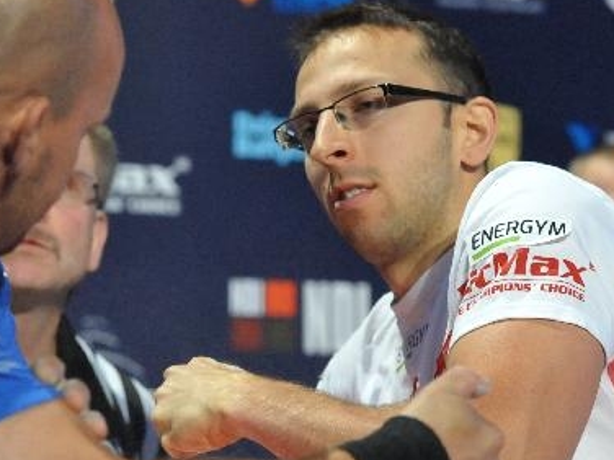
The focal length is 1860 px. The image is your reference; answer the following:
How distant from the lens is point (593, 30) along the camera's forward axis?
459cm

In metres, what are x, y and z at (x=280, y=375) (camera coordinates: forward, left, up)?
(4.21, 0.06, -0.33)

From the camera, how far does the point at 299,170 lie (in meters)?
4.31

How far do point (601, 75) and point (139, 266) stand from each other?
1.25m

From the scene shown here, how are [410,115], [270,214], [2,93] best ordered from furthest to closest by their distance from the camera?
[270,214]
[410,115]
[2,93]

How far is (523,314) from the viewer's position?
211cm

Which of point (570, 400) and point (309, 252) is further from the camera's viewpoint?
point (309, 252)

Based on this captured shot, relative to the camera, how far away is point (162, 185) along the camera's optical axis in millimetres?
4216

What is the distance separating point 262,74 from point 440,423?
2874mm

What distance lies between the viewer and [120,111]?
4.22m

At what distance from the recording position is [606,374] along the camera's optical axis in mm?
2240

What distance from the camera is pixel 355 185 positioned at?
2646 mm

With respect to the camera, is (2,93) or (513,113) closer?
(2,93)

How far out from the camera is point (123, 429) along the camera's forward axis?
150 inches

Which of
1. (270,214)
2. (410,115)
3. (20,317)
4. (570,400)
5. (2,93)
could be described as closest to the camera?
(2,93)

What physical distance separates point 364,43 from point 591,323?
74 cm

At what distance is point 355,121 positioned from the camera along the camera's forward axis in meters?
2.67

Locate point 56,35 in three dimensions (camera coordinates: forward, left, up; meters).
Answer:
(1.52, 0.21, 0.16)

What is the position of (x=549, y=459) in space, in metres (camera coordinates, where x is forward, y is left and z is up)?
(2.00, -0.26, -0.25)

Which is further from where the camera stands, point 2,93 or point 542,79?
point 542,79

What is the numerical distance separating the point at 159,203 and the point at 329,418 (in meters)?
2.21

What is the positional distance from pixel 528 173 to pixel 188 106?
6.65 ft

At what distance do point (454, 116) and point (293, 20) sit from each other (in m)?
1.64
